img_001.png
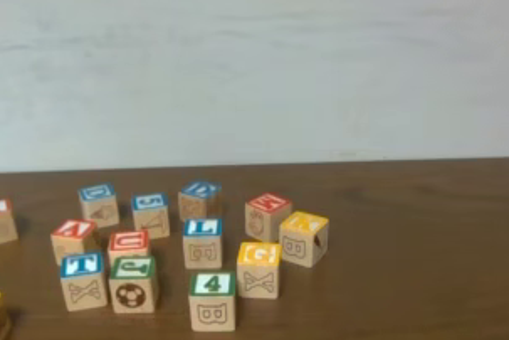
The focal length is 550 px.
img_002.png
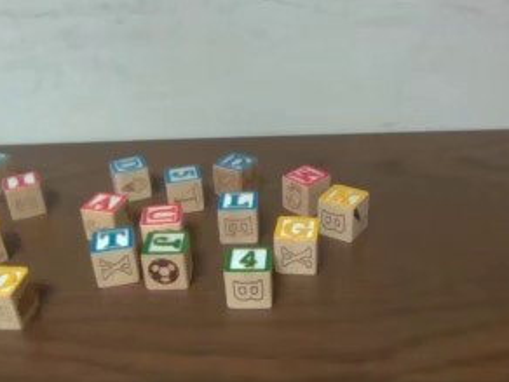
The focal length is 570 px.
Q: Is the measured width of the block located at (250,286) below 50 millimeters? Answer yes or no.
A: yes
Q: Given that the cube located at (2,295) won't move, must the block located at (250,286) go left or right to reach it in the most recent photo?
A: left
